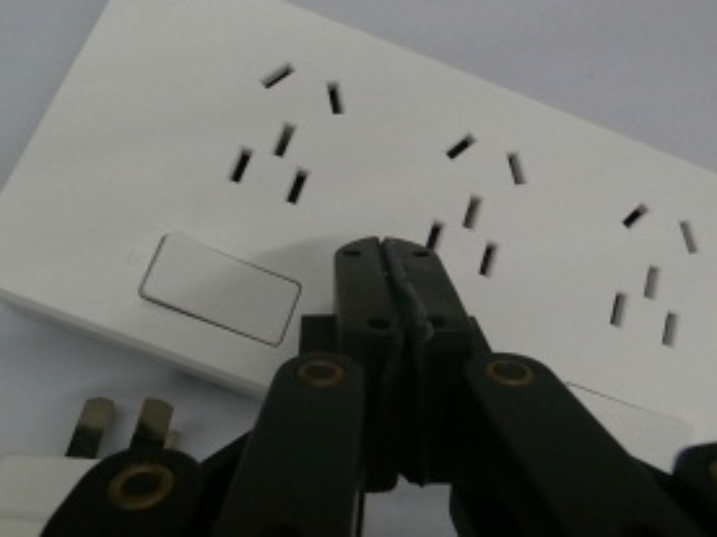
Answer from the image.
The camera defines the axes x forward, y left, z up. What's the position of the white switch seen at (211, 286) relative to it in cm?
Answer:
[11.2, 2.6, -0.1]
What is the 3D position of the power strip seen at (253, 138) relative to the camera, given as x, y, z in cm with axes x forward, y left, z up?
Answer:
[12.1, 1.9, 3.1]
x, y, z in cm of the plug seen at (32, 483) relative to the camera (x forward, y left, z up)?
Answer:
[9.4, 5.2, -3.4]
